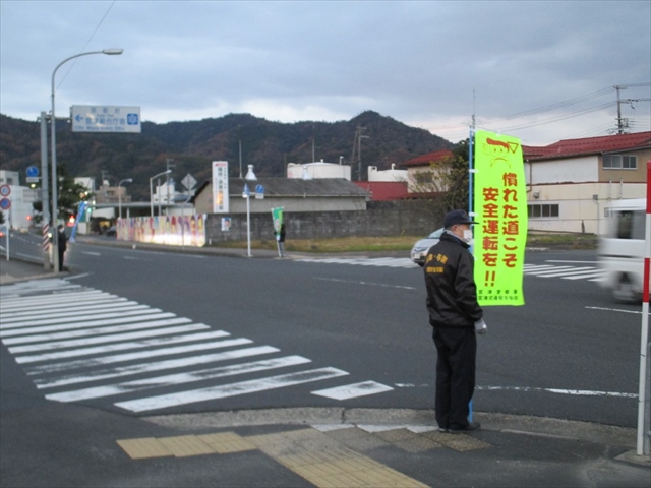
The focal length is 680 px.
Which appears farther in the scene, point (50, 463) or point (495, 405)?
point (495, 405)

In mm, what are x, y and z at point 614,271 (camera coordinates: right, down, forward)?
(6073, 587, 14289)

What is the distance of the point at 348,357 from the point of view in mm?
9930

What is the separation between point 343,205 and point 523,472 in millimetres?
55481

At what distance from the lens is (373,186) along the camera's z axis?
225 feet

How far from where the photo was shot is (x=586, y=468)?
5.23 meters

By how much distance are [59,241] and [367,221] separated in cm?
2658

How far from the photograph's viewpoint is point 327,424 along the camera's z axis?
6.93 m

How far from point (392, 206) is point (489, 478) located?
4969 centimetres

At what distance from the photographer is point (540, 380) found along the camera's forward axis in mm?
8344

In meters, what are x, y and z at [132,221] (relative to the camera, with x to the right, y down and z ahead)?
(-19.07, -2.26, 67.38)

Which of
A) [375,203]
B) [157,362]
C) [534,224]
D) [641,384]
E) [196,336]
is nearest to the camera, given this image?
[641,384]

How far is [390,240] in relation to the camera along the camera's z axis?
4600 cm

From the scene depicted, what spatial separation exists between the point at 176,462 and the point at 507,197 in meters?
3.83

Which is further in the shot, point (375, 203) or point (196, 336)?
point (375, 203)

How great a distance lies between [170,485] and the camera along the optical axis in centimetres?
522

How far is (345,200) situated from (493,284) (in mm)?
54017

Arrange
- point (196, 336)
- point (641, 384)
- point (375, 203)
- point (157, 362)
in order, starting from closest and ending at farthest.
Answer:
point (641, 384), point (157, 362), point (196, 336), point (375, 203)

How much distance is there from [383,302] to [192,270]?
41.4 feet

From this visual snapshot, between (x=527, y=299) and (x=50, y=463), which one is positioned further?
(x=527, y=299)

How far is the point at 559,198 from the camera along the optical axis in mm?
25656

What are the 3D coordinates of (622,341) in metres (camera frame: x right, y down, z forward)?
(4.50, 1.48, 10.34)

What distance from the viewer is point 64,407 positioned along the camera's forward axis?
25.8ft
